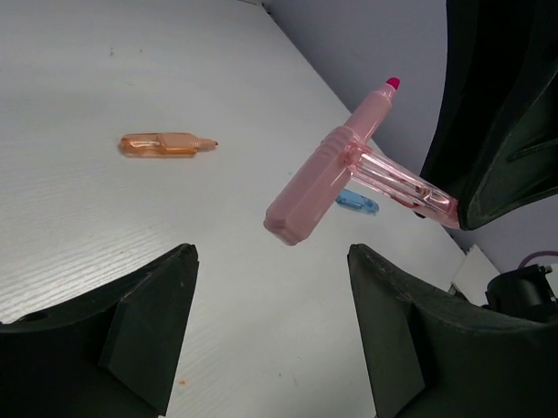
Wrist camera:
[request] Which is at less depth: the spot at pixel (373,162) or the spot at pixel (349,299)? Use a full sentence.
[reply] Comparing how far the spot at pixel (373,162) and the spot at pixel (349,299) are from the camera, the nearer is the spot at pixel (373,162).
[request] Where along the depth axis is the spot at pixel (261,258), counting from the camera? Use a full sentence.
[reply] From the lens, the spot at pixel (261,258) is about 38.2cm away.
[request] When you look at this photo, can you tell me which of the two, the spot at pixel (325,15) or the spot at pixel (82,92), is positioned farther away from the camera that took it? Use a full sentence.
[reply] Between the spot at pixel (325,15) and the spot at pixel (82,92), the greater distance from the camera belongs to the spot at pixel (325,15).
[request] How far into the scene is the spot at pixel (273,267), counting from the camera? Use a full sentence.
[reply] The camera sees the spot at pixel (273,267) at a depth of 38.4cm.
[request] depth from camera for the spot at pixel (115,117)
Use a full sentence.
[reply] Along the camera's viewing axis, the spot at pixel (115,117) is 37.9cm out.
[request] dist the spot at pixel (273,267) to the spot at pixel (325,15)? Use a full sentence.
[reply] The 3D distance between the spot at pixel (273,267) and the spot at pixel (325,15) comes to 64.7cm.
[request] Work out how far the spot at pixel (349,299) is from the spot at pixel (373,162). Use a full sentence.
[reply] The segment joining the spot at pixel (349,299) and the spot at pixel (373,162) has a length of 32.0cm.
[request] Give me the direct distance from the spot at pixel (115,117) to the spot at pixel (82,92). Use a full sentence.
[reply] A straight line from the spot at pixel (115,117) to the spot at pixel (82,92) would be 4.0cm long.
